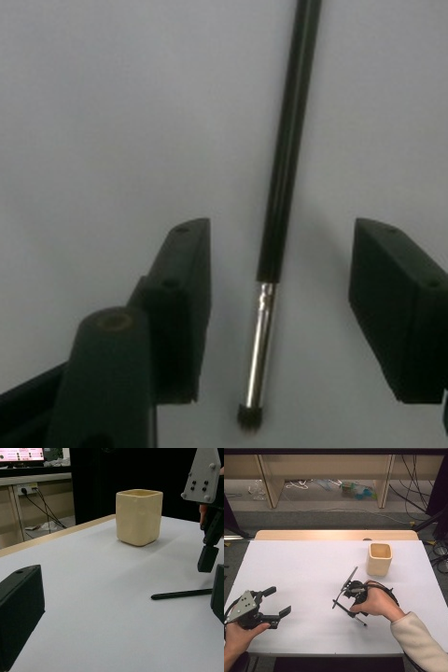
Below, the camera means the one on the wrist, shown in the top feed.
nearer of the spot at pixel [127, 176] and the spot at pixel [375, 292] ... spot at pixel [375, 292]
the pen @ [289, 137] to the spot at pixel [77, 165] dist (cm) ... 6.7
deeper object, the spot at pixel [100, 349] vs the spot at pixel [77, 165] ... spot at pixel [77, 165]
the pen @ [289, 137] depth (cm) ... 12.1
camera depth of the spot at pixel [38, 303] (cm) ... 14.1
